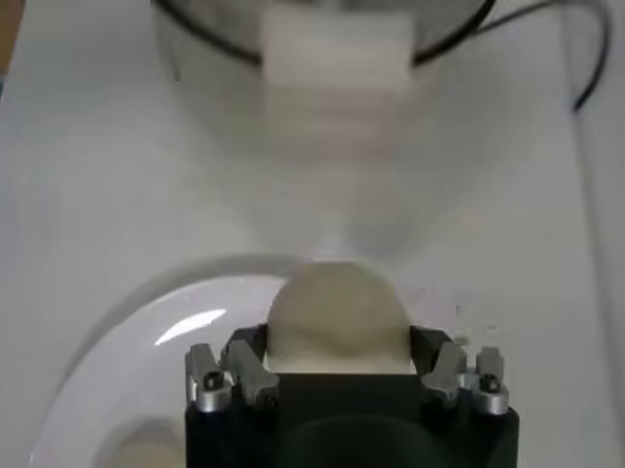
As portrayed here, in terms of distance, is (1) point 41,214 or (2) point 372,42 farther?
(1) point 41,214

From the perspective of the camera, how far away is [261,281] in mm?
361

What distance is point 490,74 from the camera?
46.9cm

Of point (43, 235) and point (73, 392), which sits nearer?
point (73, 392)

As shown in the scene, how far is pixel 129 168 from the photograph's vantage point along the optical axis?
1.307ft

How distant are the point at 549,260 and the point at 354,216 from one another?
0.200 m

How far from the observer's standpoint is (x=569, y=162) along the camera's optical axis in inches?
17.66

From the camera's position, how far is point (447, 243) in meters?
0.409

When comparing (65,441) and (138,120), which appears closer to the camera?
(65,441)

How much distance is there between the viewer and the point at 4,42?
1252 mm

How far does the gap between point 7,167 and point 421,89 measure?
0.414 metres

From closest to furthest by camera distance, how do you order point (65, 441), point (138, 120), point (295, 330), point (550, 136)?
point (295, 330), point (65, 441), point (138, 120), point (550, 136)

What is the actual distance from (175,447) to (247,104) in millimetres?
318

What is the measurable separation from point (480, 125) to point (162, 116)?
12.97 inches

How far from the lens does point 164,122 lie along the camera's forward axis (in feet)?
1.362

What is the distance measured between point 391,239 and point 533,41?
0.306m

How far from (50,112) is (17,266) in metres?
0.151

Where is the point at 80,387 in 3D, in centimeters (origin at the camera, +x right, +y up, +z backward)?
(-17.8, -11.8, -32.3)

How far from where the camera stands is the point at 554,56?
1.592ft

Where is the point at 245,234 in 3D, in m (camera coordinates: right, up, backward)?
(-0.062, -0.001, -0.392)

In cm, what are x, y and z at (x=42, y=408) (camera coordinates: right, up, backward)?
(-21.5, -14.0, -33.5)

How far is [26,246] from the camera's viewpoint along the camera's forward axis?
36.9 cm

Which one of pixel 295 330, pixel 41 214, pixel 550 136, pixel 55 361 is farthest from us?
pixel 550 136
